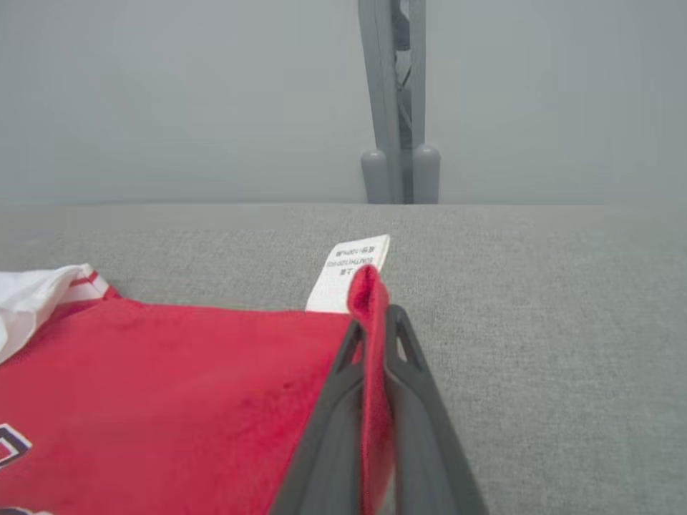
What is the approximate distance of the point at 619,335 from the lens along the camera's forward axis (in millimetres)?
170

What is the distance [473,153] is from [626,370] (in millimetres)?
326

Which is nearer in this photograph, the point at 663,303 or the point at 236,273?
the point at 663,303

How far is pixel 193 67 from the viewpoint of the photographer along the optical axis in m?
0.44

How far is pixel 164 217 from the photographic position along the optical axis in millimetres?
332

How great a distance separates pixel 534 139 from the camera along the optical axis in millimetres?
402

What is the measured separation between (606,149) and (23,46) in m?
0.72

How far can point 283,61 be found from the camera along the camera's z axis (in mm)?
411

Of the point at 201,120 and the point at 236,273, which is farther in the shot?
the point at 201,120

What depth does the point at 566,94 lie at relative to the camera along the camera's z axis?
365mm

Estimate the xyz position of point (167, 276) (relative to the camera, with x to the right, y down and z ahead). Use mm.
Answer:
(-125, 14, 264)

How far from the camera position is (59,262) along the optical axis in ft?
1.00

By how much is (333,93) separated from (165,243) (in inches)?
10.01

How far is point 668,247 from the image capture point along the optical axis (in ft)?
0.68

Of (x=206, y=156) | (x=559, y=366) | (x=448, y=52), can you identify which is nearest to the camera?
(x=559, y=366)

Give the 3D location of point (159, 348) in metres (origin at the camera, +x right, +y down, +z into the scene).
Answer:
(-0.106, 0.053, 0.209)

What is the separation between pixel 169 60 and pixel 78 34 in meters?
0.11
